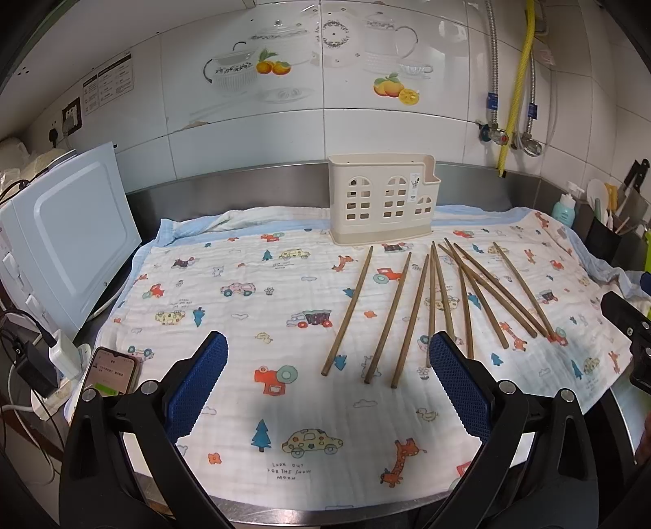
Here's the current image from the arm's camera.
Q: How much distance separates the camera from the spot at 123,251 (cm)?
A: about 38.5 cm
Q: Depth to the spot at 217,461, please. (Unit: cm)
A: about 15.4 cm
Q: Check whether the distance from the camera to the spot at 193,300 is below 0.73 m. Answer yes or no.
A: yes
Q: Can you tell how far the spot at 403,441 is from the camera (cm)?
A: about 17.3 cm
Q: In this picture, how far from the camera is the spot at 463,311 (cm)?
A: about 29.2 cm
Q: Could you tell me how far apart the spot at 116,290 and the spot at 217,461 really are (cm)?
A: about 36.7 cm
